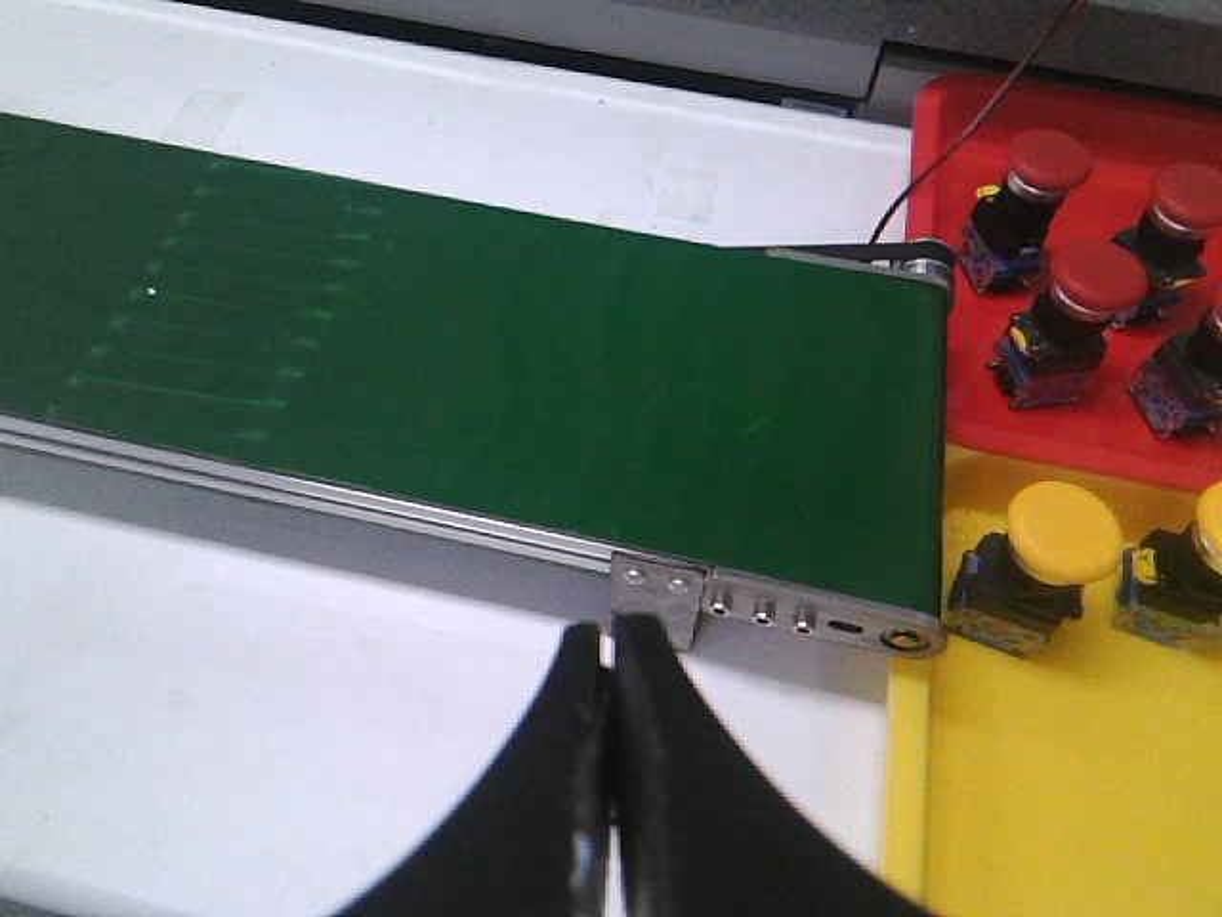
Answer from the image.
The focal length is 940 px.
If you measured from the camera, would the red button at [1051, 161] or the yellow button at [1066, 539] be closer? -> The yellow button is closer to the camera.
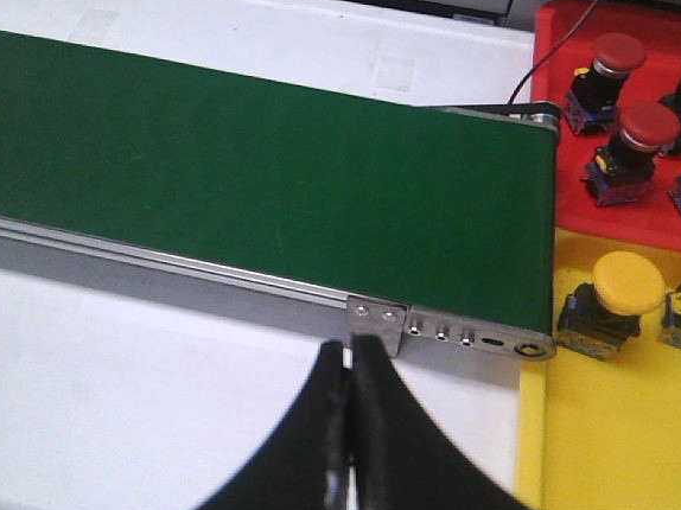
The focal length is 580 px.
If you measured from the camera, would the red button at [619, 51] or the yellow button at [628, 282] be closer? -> The yellow button is closer to the camera.
